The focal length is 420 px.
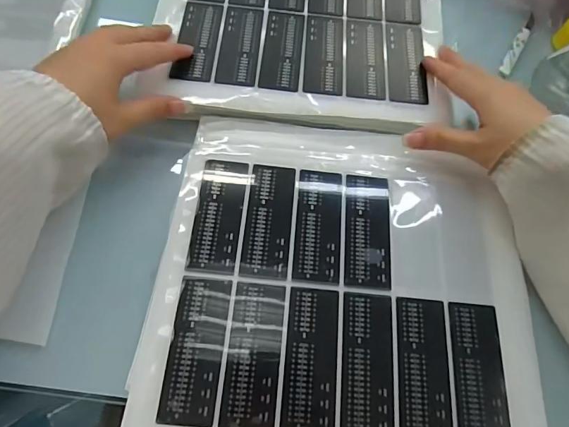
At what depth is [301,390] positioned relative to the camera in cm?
28.2

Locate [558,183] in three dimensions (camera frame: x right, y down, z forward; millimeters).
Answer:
(180, -20, 271)

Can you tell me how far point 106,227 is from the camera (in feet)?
1.139

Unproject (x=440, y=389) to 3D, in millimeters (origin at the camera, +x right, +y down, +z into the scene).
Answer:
(105, 118, 287)

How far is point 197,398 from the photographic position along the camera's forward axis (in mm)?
277

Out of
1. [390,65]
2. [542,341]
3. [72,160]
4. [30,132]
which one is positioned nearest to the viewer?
[30,132]

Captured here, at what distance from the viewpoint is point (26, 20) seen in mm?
383

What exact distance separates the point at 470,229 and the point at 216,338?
0.213 metres

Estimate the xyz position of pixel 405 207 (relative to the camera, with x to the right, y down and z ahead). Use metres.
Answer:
(0.098, -0.005, 0.336)

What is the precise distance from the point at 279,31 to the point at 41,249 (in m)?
0.273

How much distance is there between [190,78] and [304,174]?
5.10 inches

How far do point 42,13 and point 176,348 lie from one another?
336 mm

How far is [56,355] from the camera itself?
30.9cm

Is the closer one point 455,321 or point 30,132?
point 30,132

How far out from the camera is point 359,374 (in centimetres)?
28.8

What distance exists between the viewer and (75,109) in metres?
0.267

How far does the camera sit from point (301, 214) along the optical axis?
1.075 ft

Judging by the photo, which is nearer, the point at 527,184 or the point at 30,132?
the point at 30,132

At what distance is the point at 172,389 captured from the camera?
0.911 ft

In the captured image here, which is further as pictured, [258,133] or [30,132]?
[258,133]

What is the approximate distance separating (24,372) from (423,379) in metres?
0.275

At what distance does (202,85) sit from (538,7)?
0.394m

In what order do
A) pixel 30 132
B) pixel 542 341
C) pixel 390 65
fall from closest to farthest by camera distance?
pixel 30 132 → pixel 542 341 → pixel 390 65
